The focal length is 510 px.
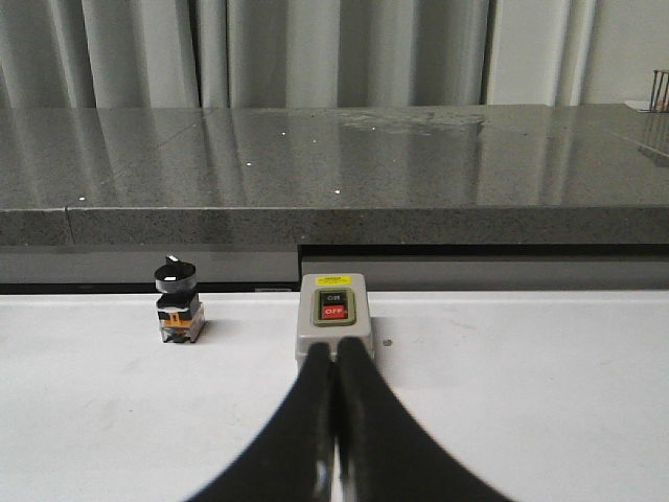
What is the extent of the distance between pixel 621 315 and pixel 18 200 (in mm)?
607

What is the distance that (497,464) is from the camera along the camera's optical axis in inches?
13.10

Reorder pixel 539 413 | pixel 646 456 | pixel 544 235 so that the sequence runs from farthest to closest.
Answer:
pixel 544 235
pixel 539 413
pixel 646 456

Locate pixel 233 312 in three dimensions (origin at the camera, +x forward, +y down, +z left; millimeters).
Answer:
(507, 72, 96)

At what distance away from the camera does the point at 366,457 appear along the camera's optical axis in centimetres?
7.0

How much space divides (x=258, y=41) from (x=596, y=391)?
897 mm

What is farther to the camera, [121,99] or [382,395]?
[121,99]

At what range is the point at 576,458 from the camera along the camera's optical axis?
336 millimetres

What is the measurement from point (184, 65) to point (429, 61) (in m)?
0.495

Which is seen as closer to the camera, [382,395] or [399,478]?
[399,478]

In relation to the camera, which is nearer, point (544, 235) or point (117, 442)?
point (117, 442)

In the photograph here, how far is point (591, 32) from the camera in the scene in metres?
1.016

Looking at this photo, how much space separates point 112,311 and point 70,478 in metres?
0.207

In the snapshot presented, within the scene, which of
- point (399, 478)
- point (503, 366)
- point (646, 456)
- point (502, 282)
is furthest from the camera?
point (502, 282)

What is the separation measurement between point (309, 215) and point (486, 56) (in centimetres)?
74.4

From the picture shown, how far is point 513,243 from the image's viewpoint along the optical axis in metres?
0.513

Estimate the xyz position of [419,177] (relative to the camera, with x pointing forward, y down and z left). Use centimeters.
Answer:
(60.2, -7.2, -10.4)

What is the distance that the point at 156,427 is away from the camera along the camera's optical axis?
36.5 centimetres

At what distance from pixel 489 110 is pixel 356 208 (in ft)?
2.110

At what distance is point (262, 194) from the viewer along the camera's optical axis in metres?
0.547

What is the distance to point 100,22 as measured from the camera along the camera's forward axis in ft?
3.322

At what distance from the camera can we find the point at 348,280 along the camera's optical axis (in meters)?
0.456

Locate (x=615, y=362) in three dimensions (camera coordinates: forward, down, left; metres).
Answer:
(0.429, 0.102, -0.235)
